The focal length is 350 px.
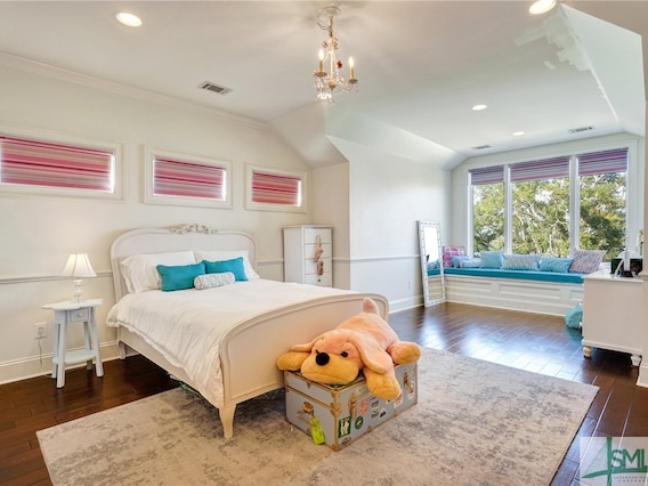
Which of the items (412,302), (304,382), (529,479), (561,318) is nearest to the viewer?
(529,479)

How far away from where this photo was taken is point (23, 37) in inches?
111

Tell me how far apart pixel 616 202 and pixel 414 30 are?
4888 millimetres

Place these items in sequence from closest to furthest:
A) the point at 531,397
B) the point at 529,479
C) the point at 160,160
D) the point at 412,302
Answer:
the point at 529,479 → the point at 531,397 → the point at 160,160 → the point at 412,302

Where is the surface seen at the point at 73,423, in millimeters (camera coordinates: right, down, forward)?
(-1653, 1194, 2378)

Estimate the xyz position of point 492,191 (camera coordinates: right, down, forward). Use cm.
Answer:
(330, -102, 685)

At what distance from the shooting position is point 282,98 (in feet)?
13.4

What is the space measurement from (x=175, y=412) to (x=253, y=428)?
64 cm

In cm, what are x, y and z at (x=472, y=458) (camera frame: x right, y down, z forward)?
(81, 117, 191)

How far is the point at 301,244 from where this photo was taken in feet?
16.1

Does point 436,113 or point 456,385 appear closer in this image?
point 456,385

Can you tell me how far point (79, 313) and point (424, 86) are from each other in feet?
13.0

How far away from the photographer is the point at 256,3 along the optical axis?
2.38 meters

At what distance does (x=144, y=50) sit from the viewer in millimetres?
3018

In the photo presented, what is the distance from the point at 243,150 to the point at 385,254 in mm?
2639

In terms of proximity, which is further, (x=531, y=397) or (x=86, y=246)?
(x=86, y=246)

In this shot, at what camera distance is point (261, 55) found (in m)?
3.08

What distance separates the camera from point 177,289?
3460mm

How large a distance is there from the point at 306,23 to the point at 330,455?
2868 millimetres

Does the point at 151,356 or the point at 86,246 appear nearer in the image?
the point at 151,356

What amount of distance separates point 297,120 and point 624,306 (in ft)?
13.5

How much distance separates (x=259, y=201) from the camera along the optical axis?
495cm

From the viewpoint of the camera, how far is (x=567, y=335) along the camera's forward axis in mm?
4168
